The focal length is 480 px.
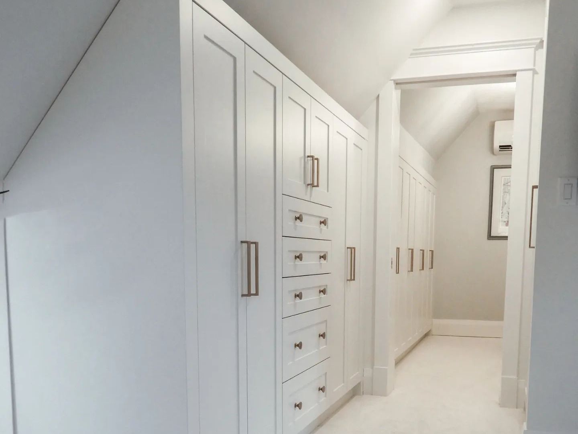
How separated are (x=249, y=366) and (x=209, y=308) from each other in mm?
393

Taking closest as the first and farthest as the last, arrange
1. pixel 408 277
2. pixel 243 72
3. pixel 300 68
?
1. pixel 243 72
2. pixel 300 68
3. pixel 408 277

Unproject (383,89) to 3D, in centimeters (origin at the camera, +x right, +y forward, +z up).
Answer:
(67, 339, 90)

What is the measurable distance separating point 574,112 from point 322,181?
1.21 metres

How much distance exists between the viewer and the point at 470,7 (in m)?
3.34

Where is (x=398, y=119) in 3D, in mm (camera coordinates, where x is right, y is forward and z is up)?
(804, 3523, 713)

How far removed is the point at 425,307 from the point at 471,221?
1.39 metres

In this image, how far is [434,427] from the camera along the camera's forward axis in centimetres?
273

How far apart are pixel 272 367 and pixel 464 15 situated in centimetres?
274

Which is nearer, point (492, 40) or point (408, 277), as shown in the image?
point (492, 40)

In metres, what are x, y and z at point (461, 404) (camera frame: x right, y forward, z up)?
(1.14, 3.16, -1.23)

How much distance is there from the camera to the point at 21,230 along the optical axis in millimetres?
1580

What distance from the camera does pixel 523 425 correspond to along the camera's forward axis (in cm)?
276

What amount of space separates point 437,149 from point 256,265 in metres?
4.57

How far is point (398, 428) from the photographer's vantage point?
2.71 metres

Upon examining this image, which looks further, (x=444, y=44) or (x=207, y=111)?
(x=444, y=44)

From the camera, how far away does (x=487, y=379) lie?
12.5 ft

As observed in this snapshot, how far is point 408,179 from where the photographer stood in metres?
4.37

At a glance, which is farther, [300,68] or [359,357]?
[359,357]

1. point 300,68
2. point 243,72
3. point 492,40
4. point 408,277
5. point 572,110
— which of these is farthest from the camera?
point 408,277

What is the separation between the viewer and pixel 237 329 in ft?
5.68

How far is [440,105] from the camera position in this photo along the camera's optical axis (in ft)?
15.2

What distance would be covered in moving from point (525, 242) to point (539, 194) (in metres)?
1.16
